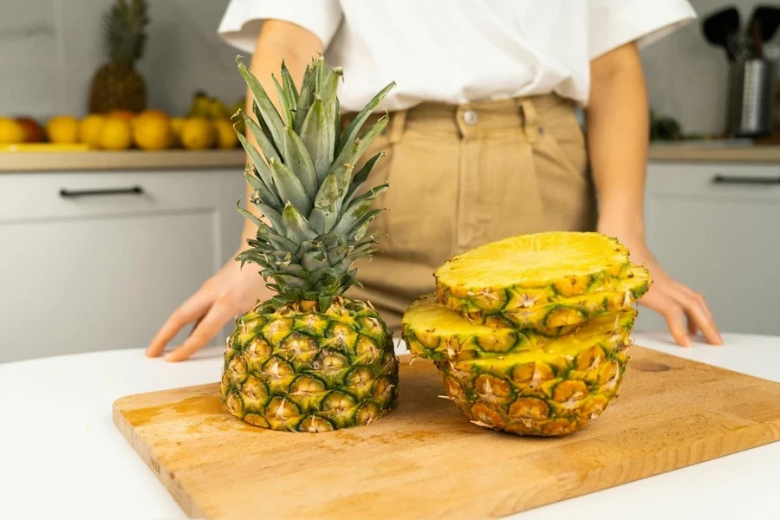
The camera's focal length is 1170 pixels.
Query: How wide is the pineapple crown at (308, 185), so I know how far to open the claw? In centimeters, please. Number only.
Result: 9.1
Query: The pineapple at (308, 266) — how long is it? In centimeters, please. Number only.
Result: 24.7
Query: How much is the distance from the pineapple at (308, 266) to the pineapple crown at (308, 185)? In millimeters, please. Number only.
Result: 57
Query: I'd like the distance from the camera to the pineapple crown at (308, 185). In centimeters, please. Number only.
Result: 78.4
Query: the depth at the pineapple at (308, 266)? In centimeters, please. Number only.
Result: 80.1
